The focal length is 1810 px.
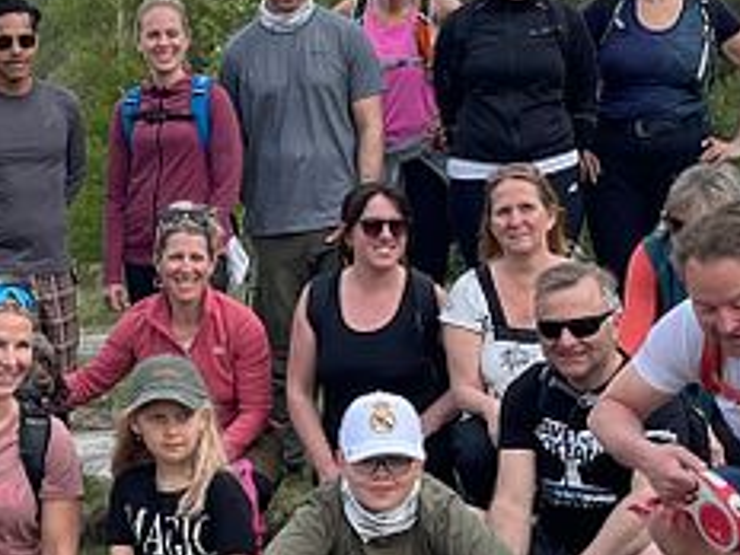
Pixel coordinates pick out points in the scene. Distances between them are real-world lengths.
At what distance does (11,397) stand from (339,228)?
6.50ft

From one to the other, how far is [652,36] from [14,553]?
157 inches

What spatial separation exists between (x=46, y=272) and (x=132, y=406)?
7.80 feet

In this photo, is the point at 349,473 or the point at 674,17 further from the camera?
the point at 674,17

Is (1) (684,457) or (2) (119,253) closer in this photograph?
(1) (684,457)

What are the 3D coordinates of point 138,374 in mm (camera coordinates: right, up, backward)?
(-771, -324, -5981)

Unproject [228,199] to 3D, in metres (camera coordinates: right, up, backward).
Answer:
(-0.64, 0.35, -8.08)

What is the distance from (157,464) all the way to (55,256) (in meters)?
2.37

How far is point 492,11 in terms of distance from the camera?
26.9 ft

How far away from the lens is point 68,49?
38880 millimetres

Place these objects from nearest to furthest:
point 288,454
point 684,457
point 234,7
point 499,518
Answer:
point 684,457 < point 499,518 < point 288,454 < point 234,7

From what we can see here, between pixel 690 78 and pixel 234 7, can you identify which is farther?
pixel 234 7

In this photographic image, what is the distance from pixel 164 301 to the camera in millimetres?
7074

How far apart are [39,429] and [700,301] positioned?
2.29 metres

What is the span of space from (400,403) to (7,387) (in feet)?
4.31

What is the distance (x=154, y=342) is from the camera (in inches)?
278

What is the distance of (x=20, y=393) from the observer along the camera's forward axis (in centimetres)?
670

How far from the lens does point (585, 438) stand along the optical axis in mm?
6340

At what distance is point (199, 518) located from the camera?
598 centimetres

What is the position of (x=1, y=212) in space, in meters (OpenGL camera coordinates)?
(-1.64, 0.29, -7.95)

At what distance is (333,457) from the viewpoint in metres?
6.76

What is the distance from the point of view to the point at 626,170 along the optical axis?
8.58 meters

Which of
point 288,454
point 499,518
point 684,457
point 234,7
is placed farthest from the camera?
point 234,7
